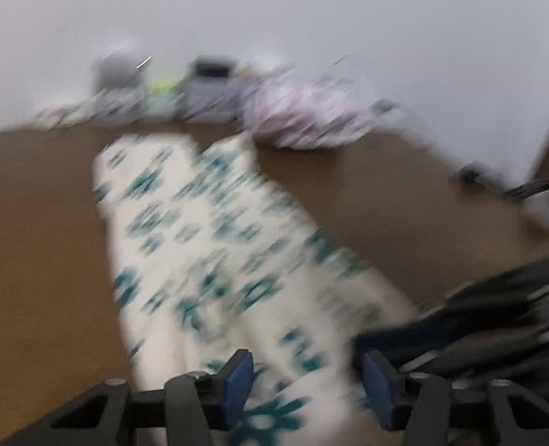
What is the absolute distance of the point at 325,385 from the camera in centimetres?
16.7

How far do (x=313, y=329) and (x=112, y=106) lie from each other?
0.507 m

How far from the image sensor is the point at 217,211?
0.291 meters

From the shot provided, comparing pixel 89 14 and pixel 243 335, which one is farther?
pixel 89 14

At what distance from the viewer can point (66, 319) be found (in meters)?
0.201

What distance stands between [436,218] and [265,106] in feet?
0.825

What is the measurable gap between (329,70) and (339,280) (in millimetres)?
587

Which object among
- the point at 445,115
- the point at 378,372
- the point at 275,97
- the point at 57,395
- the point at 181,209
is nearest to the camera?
the point at 378,372

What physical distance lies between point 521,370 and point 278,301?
14.6 centimetres

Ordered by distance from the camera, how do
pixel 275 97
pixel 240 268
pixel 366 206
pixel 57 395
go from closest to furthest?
1. pixel 57 395
2. pixel 240 268
3. pixel 366 206
4. pixel 275 97

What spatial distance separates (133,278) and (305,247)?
122mm

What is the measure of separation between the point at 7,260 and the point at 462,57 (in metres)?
0.988

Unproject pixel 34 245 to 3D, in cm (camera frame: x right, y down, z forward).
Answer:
(-19.3, 1.2, 25.6)

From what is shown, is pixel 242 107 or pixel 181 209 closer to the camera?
pixel 181 209

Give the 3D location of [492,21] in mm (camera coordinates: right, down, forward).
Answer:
(552, -561, 771)

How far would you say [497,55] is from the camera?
835 millimetres

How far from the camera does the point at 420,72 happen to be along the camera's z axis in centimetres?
78.6

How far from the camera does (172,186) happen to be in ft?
1.035

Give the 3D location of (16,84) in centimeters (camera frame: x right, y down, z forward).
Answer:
(-44.1, -25.0, 49.9)

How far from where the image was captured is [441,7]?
2.329ft

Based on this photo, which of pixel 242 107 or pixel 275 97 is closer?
pixel 275 97

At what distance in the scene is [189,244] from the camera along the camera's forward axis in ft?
0.826

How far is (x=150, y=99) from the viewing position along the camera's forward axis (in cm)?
56.7
